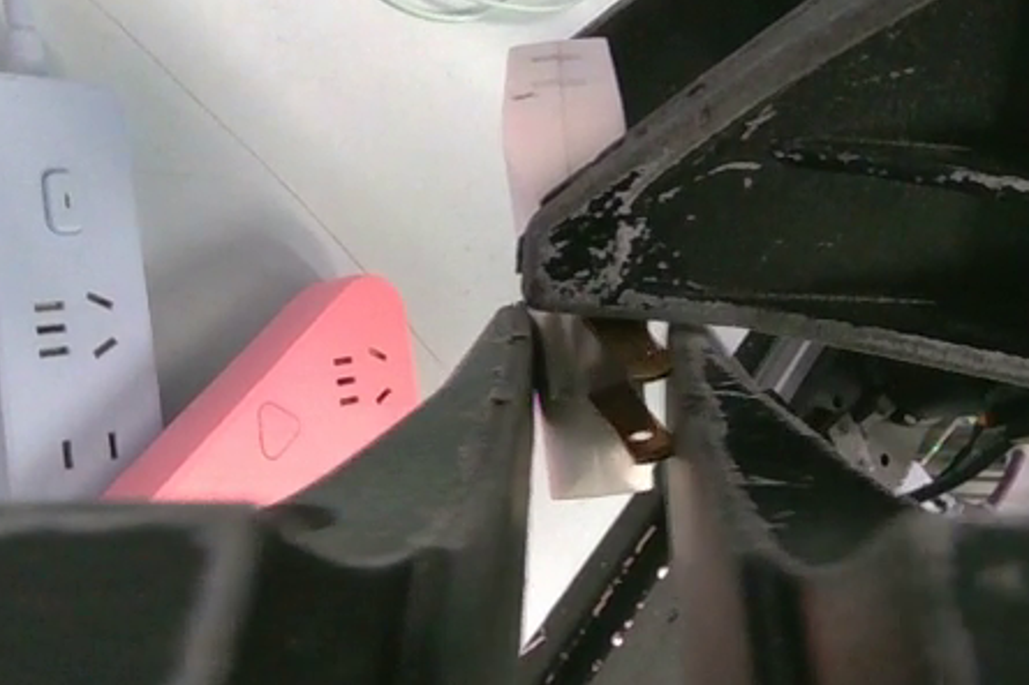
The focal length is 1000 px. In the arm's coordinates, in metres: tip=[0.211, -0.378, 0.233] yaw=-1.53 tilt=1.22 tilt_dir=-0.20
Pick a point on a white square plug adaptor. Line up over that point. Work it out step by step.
White square plug adaptor: pixel (61, 387)
Spot straight below the gripper: (607, 336)
Gap right in the picture ≈ -0.058 m
Gap up in the picture ≈ 0.005 m (as if seen from straight overhead; perspective puts the point's pixel below the landing spot)
Picture right, in the arm's axes = (cos(yaw), sin(yaw)) = (cos(-1.53), sin(-1.53)) = (0.041, -0.999)
Picture up, in the arm's axes = (-sin(yaw), cos(yaw)) = (0.999, 0.041)
Move = gap right × picture right + gap up × picture up = -0.058 × (0.041, -0.999) + 0.005 × (0.999, 0.041) = (0.003, 0.058) m
Goal = tip + move = (0.211, -0.378) + (0.003, 0.058) = (0.214, -0.320) m
Distance to move = √(0.003² + 0.058²) = 0.058 m
Lined up before the move (within 0.02 m)? 0.058 ≥ 0.02, so no
